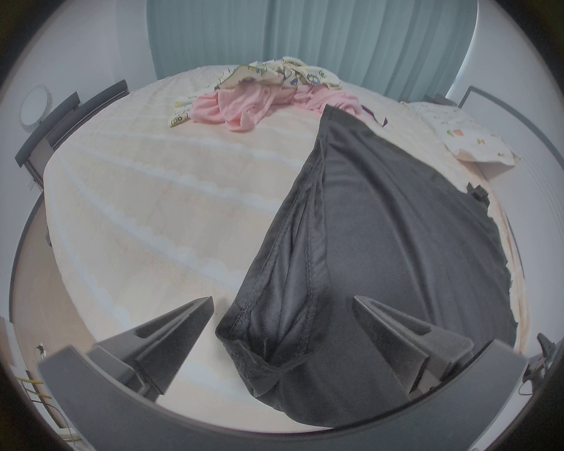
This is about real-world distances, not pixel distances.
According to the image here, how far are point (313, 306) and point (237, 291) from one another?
2.30 inches

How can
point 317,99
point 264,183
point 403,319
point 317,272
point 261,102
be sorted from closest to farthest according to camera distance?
1. point 403,319
2. point 317,272
3. point 264,183
4. point 261,102
5. point 317,99

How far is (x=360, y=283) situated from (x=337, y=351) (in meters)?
0.058

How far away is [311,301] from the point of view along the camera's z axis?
0.353 feet

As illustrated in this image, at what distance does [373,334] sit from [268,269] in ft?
0.278

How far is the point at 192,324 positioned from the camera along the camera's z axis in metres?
0.066

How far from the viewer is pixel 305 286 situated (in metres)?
0.112

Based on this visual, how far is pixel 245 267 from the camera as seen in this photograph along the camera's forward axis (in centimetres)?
11.8

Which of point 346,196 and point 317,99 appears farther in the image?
point 317,99

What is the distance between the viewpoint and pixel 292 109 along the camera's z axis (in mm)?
290

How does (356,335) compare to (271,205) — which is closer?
(356,335)

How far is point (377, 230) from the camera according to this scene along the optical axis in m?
0.142

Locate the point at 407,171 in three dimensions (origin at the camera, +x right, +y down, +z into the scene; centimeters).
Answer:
(21.3, -9.1, 20.2)

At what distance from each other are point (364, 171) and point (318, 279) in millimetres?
158

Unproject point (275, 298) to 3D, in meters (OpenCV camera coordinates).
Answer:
(-0.004, 0.055, 0.109)

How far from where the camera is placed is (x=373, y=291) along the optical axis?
11.2 centimetres

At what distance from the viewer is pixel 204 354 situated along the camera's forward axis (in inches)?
3.18

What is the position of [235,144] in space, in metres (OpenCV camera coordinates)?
(-0.066, -0.116, 0.199)

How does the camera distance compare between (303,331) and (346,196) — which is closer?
(303,331)

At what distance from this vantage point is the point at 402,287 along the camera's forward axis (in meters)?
0.114

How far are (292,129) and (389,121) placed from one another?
390 millimetres

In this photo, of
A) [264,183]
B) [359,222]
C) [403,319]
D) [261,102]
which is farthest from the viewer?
[261,102]

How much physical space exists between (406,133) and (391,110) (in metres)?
0.264
